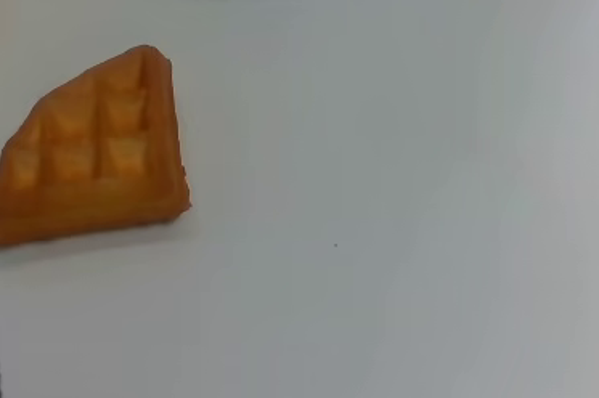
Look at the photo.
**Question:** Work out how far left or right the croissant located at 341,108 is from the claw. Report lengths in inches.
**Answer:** There isn't a croissant in this view.

